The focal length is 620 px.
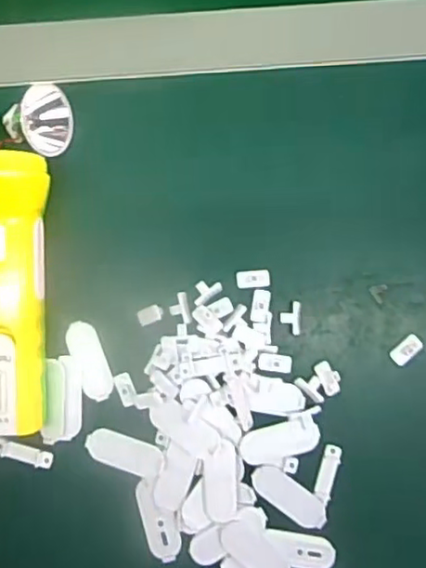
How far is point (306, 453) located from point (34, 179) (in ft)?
0.761

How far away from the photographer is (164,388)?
1.254 ft

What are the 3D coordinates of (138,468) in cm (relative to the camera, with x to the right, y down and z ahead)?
(-4.5, 11.2, 38.0)

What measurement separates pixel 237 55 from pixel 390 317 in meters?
0.294

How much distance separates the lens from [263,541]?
0.379 metres

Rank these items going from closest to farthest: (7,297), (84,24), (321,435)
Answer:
(7,297) < (321,435) < (84,24)

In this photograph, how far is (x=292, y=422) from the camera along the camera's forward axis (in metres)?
0.381

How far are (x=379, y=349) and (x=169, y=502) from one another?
0.159m

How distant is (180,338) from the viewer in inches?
14.95

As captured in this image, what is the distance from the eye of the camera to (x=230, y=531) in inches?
14.86

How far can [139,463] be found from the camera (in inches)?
14.98

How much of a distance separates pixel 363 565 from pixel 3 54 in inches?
18.60

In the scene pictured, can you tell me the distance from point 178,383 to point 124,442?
0.049 metres

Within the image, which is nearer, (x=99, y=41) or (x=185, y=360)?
(x=185, y=360)

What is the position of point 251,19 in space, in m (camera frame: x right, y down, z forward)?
(0.035, -0.236, 0.543)

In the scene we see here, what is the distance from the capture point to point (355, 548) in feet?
1.501

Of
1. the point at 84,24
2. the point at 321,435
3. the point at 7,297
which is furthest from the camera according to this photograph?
the point at 84,24

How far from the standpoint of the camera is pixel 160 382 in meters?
0.383

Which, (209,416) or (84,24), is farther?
(84,24)

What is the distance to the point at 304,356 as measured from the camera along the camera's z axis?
1.272 ft

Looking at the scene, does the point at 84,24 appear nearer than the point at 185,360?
No

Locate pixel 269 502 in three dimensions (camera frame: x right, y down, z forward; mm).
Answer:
(34, 132, 383)

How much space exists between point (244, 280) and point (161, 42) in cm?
27.7
